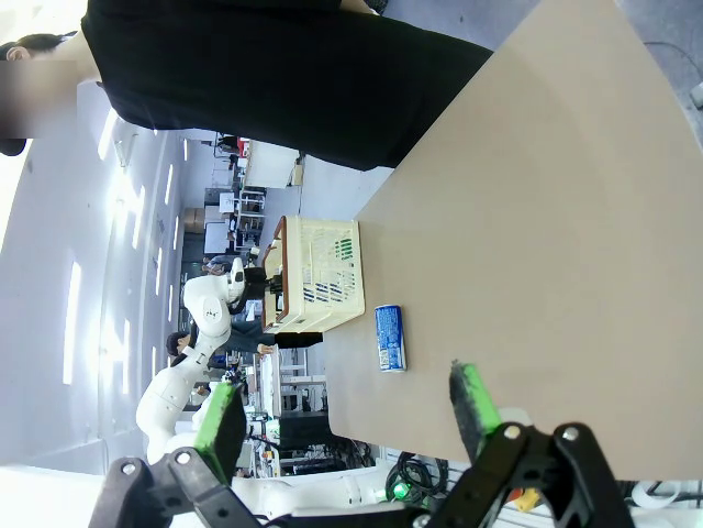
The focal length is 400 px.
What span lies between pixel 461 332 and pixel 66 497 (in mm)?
1139

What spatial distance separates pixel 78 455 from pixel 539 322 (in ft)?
12.589

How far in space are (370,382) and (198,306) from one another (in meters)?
0.513

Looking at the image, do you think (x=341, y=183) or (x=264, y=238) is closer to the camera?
(x=341, y=183)

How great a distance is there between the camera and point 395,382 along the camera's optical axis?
81.3 cm

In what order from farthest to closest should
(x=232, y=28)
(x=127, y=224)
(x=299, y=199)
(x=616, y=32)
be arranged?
1. (x=299, y=199)
2. (x=127, y=224)
3. (x=232, y=28)
4. (x=616, y=32)

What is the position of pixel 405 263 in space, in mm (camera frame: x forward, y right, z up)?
(795, 108, 17)

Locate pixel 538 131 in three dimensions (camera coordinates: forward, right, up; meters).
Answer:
(0.453, 0.240, 0.181)

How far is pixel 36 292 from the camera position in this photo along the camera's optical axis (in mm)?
2401

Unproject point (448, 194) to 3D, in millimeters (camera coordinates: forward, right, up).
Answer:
(654, 164, 132)

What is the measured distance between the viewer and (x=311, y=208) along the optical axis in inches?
173.59

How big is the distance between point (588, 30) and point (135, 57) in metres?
0.691

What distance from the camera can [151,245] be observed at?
15.520ft

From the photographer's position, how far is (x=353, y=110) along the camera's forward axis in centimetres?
71.2

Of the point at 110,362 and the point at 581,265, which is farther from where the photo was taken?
the point at 110,362

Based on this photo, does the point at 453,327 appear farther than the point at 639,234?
Yes

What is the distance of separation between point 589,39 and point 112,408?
14.891 feet

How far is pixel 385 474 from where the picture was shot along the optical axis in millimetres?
1025

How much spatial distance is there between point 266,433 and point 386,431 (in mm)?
2449

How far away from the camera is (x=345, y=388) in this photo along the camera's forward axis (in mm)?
1109

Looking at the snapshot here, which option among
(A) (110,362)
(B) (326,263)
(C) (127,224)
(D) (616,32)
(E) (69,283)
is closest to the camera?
(D) (616,32)

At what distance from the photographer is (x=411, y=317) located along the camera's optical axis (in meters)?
0.763

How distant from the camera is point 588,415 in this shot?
36.8cm
